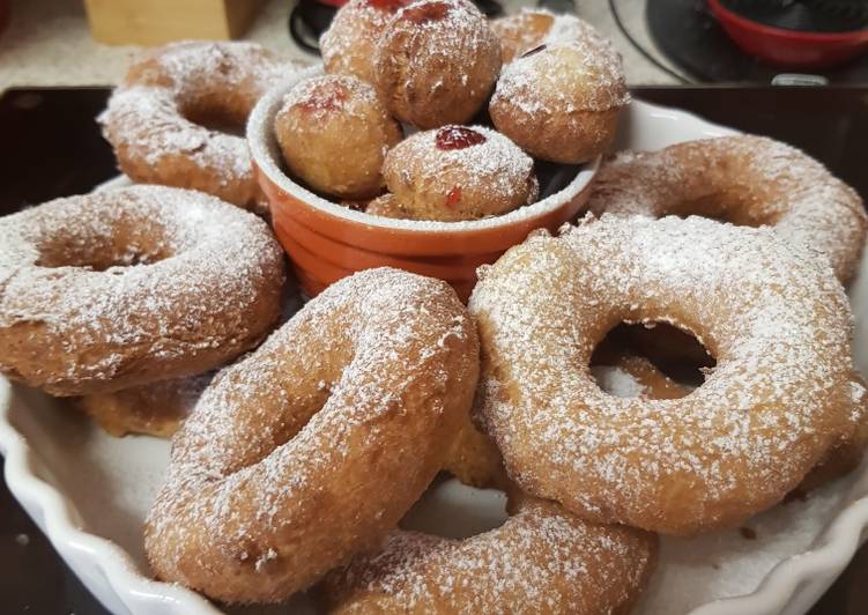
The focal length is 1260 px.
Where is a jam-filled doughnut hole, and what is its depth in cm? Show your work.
Pixel: (459, 175)
Edge pixels: (383, 173), (535, 175)
Span in the image = √((535 - 383)² + (175 - 173)²) = 152 px
Actual span ≈ 4.0 cm
Distance from the camera = focal length × actual span / span in the image = 1260 × 4.0 / 152 = 33.2 cm
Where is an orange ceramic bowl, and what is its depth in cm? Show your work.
Pixel: (390, 239)
Edge pixels: (272, 205), (570, 219)
Span in the image = √((570 - 272)² + (219 - 205)²) = 298 px
Actual span ≈ 7.9 cm
Distance from the camera = focal length × actual span / span in the image = 1260 × 7.9 / 298 = 33.4 cm
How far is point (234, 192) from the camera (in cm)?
38.4
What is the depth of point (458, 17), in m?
0.336
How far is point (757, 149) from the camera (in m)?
0.386
